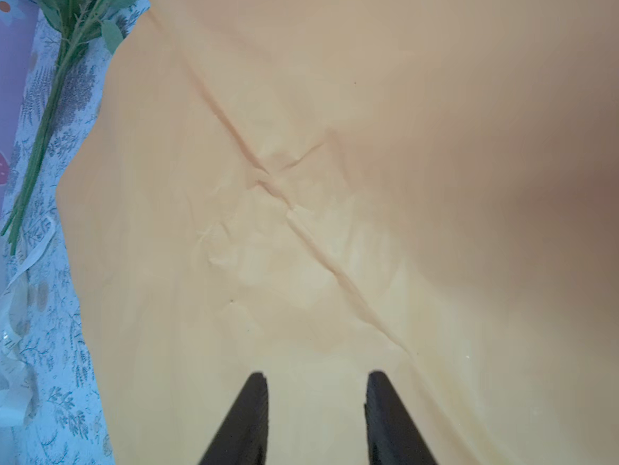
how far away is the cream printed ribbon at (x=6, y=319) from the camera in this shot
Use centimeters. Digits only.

49.4

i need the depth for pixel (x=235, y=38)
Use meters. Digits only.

0.290

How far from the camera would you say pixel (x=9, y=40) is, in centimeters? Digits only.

65.4

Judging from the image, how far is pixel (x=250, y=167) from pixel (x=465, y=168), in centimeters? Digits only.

15.5

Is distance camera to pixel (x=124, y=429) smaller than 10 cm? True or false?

false

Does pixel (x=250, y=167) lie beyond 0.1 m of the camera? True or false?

true

